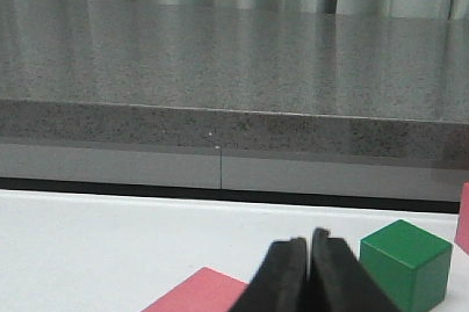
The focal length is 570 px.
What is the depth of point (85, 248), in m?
0.48
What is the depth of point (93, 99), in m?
0.54
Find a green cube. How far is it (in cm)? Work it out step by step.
Location: (405, 258)
Edges: (384, 227), (443, 299)
Size in pixels = √((443 - 384)² + (299 - 227)²) = 93 px
Real size ≈ 6.9 cm
Distance = focal length × real size / size in pixels = 570 × 6.9 / 93 = 42.3 cm
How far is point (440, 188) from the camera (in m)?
0.56
